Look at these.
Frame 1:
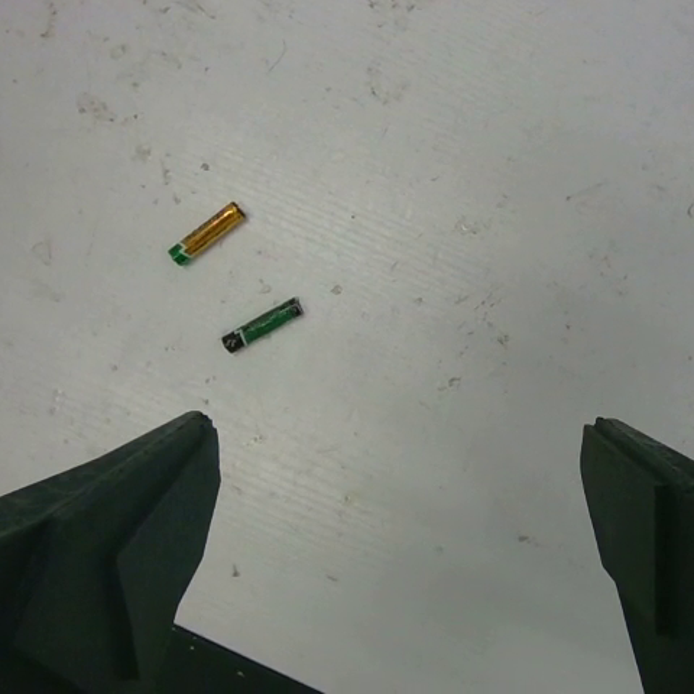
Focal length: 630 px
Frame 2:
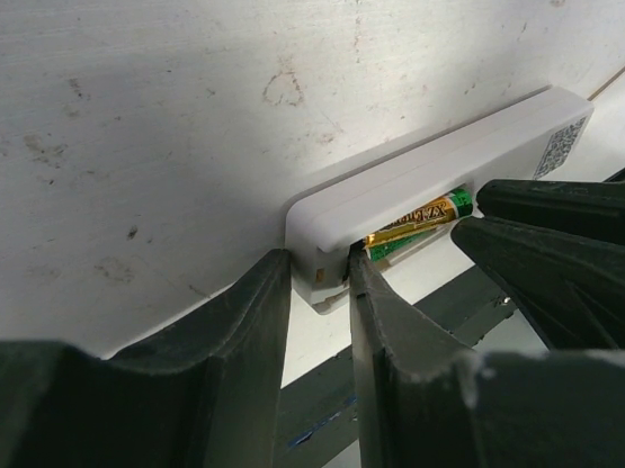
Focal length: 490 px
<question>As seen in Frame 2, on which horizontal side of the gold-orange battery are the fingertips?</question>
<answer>left</answer>
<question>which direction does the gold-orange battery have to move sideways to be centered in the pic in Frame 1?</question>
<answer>right</answer>
